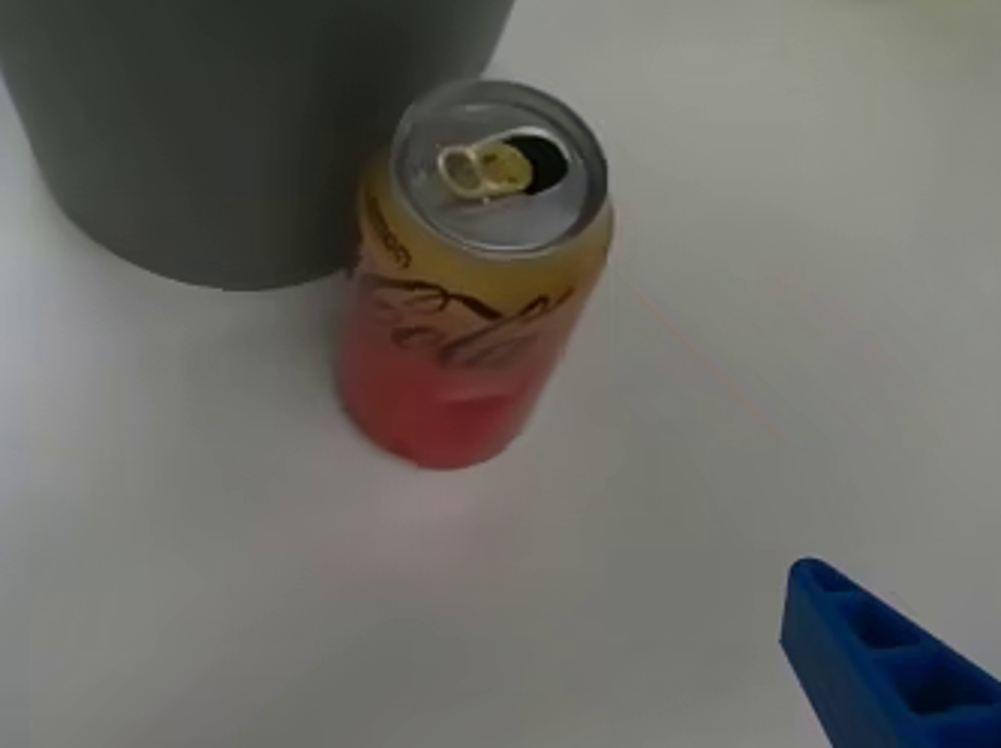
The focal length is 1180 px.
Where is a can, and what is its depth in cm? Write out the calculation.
Location: (479, 238)
Endpoints: (360, 220), (574, 323)
Size in pixels = √((574 − 360)² + (323 − 220)²) = 237 px
True size ≈ 6.0 cm
Depth = focal length × true size ÷ size in pixels = 1180 × 6.0 ÷ 237 = 29.9 cm
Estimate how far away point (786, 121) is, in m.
0.466
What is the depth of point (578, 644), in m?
0.347
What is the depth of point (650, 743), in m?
0.334
